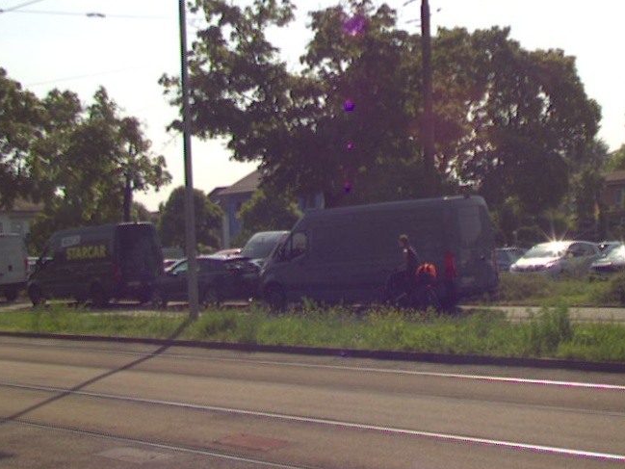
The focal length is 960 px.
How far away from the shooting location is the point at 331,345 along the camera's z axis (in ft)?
44.5

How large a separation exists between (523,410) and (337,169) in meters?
19.1

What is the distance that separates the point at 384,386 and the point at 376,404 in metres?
1.24

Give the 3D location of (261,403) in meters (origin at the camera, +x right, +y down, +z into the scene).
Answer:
(-0.49, 1.59, 9.23)

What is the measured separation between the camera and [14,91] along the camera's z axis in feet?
128

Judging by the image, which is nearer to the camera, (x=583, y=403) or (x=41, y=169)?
(x=583, y=403)

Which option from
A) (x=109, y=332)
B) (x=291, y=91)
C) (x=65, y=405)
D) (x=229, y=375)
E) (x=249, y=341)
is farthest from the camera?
(x=291, y=91)

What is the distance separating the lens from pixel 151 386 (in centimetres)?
1080

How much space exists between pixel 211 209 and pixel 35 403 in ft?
204

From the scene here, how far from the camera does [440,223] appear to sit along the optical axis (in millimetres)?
21782

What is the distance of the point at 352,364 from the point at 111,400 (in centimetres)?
350

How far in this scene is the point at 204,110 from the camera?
2680cm

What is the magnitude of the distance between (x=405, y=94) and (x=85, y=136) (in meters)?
12.3

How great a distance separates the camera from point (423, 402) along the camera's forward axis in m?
8.91

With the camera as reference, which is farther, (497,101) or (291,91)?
(497,101)

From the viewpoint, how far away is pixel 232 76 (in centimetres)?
3009

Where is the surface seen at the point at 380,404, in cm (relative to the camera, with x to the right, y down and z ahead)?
(63, 153, 878)

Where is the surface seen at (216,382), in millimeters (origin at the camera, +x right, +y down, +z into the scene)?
(-1072, 1615, 10702)

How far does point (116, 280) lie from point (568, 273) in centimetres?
1420

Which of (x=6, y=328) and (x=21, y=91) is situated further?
(x=21, y=91)

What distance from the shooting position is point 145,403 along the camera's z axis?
9433 mm

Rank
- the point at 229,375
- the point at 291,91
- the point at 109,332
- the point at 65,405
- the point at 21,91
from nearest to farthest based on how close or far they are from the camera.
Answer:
the point at 65,405 → the point at 229,375 → the point at 109,332 → the point at 291,91 → the point at 21,91

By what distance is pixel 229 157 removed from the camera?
28.0 m
